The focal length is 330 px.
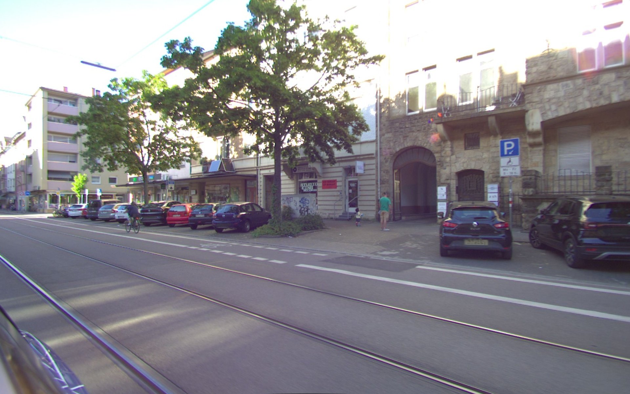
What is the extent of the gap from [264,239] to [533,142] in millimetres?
11744

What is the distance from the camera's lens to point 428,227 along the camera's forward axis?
15418 mm

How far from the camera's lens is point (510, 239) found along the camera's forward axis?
7.87m

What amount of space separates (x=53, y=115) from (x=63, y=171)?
819cm

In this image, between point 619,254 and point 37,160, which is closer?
point 619,254

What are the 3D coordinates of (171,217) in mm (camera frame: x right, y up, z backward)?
(-8449, -1277, -19976)

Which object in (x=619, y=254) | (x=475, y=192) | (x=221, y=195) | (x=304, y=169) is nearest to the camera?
(x=619, y=254)

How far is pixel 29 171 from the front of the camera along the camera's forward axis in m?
54.4

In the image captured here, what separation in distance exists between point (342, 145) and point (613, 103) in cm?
1075

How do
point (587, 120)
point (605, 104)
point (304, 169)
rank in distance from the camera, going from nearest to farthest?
point (605, 104) → point (587, 120) → point (304, 169)

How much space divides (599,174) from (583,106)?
262 cm

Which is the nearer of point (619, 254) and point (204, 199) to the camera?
point (619, 254)

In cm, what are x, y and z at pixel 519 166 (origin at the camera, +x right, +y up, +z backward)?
(715, 96, -1120)

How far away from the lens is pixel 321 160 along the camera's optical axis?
19.5m

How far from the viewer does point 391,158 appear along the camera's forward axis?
18516mm

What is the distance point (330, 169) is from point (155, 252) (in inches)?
519

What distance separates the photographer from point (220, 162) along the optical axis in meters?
27.3

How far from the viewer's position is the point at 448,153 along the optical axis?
631 inches

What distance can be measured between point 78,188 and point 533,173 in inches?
2171

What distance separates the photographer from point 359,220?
55.6ft

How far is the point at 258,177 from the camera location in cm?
2605

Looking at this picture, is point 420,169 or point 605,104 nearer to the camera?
point 605,104

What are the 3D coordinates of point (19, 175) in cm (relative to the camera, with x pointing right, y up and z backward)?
(-5642, 378, -6365)
